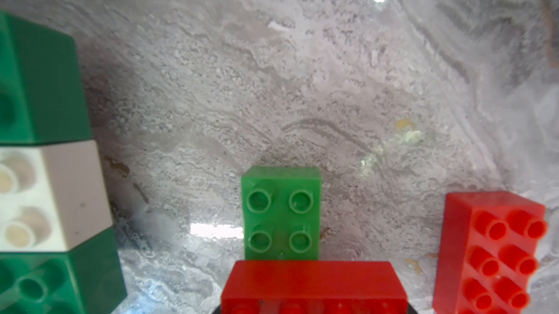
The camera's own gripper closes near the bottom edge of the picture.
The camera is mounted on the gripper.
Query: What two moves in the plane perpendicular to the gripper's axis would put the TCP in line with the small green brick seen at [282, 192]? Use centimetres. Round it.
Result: 1 cm to the left, then 4 cm up
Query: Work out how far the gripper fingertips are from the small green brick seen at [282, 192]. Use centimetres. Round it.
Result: approximately 5 cm
